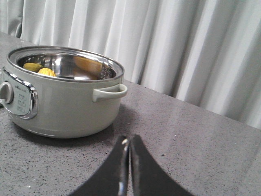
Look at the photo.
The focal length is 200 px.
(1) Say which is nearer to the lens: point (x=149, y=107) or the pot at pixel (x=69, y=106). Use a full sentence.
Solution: Of point (x=149, y=107) and the pot at pixel (x=69, y=106), the one in front from the camera's view is the pot at pixel (x=69, y=106).
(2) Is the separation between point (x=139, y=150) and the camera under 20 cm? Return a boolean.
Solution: true
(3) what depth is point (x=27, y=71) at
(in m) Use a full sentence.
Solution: Looking through the camera, point (x=27, y=71) is about 0.33 m away.
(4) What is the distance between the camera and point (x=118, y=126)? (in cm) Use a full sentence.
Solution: The distance from the camera to point (x=118, y=126) is 49 cm.
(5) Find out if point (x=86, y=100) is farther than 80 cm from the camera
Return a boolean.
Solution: false
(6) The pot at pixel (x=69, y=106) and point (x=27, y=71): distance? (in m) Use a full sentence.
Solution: Between the pot at pixel (x=69, y=106) and point (x=27, y=71), the distance is 0.09 m.
